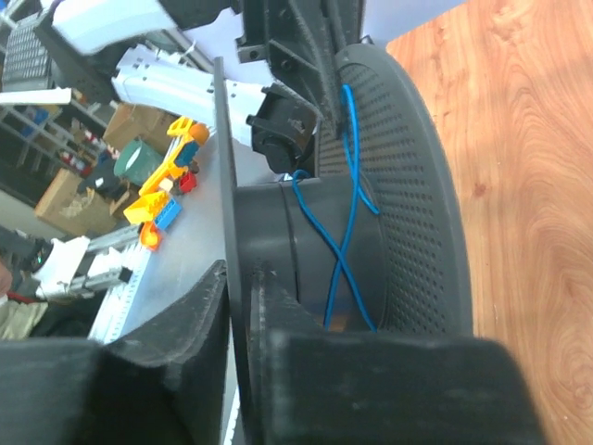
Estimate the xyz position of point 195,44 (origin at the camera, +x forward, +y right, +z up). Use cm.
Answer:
(76.9, -20.0, 35.3)

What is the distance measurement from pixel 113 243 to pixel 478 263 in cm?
78.7

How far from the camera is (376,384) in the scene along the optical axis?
31 mm

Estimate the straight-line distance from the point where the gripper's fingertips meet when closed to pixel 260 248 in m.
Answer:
0.016

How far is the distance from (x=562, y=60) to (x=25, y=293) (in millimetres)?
1217

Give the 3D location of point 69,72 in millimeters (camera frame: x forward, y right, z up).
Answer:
(471, -287, 189)

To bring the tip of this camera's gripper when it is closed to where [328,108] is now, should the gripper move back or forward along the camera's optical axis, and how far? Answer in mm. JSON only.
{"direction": "forward", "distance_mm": 59}

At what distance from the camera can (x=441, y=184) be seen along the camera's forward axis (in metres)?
0.120

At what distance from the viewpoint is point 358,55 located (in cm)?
17.8

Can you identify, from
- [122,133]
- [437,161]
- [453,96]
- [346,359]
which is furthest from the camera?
[122,133]

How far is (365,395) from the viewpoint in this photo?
0.030m

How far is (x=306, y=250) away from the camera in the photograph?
0.166 m

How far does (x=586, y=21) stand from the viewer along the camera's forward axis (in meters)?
0.456

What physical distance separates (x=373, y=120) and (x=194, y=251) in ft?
1.905

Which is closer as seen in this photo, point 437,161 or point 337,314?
point 437,161

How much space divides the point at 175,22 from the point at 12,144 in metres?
4.929

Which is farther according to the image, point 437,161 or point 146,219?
point 146,219

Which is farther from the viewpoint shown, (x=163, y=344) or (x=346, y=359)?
(x=163, y=344)

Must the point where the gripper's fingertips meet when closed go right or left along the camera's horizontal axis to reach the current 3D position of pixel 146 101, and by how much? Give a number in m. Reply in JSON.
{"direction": "left", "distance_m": 0.172}

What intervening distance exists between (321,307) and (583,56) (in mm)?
439

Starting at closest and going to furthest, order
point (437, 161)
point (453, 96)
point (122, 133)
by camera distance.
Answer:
point (437, 161) → point (453, 96) → point (122, 133)

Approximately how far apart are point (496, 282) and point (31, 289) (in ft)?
3.618

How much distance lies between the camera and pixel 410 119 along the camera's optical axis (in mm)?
137

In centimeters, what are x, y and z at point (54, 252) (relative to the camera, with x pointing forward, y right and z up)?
(95.3, -61.8, -7.7)

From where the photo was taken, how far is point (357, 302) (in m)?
0.170

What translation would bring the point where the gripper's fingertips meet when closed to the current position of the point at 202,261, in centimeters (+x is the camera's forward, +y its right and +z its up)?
(51.5, -13.8, -5.0)

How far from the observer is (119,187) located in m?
3.306
